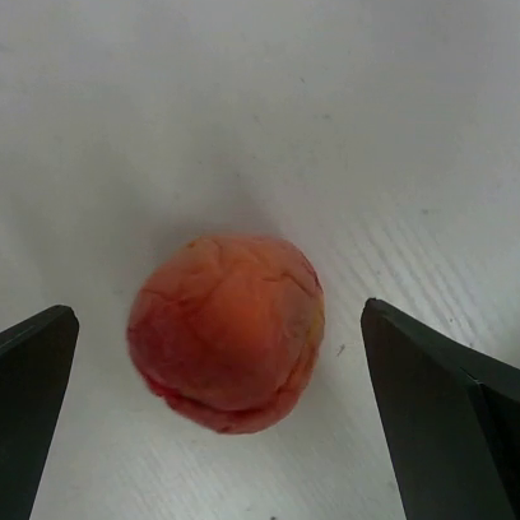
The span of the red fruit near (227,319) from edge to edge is 6.3 cm.
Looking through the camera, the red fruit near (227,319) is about 13.9 cm away.
